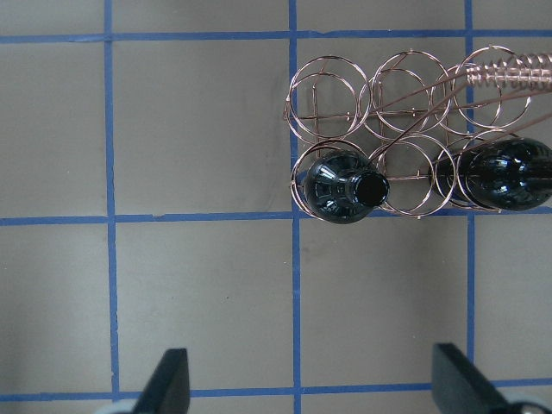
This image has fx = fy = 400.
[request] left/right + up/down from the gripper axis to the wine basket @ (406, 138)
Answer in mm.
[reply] right by 159 and up by 115
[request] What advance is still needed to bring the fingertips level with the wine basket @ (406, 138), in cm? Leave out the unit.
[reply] 38.6
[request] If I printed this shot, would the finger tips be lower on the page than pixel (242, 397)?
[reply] no
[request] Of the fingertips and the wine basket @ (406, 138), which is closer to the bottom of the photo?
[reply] the fingertips
